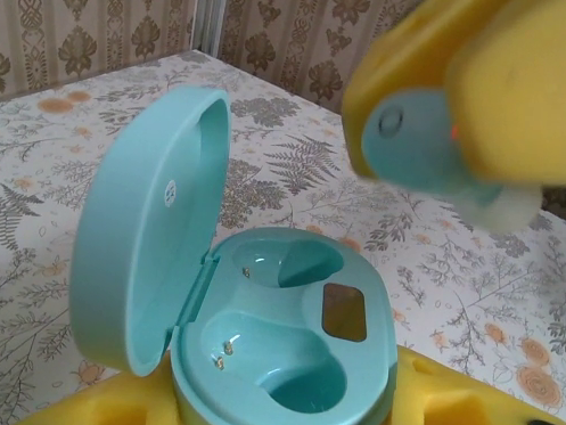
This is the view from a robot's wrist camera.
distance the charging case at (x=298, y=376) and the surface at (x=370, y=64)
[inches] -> roughly 2.2 in
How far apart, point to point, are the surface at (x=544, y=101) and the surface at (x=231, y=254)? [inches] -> roughly 2.6 in
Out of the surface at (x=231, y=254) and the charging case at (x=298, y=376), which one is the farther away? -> the surface at (x=231, y=254)
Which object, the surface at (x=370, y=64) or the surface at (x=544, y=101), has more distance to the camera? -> the surface at (x=370, y=64)
